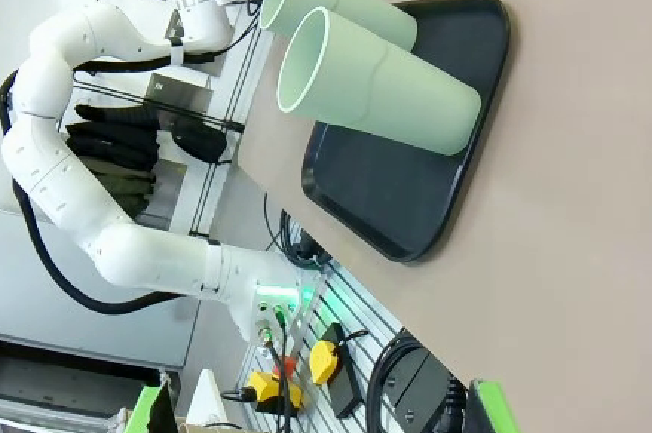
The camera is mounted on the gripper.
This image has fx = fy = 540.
Actual length of the cup located at x=345, y=77, please.
16.9 centimetres

Give the depth of the black tray relative to the camera.
54.7 centimetres

What is the depth value of the cup located at x=345, y=77?
37.4 centimetres

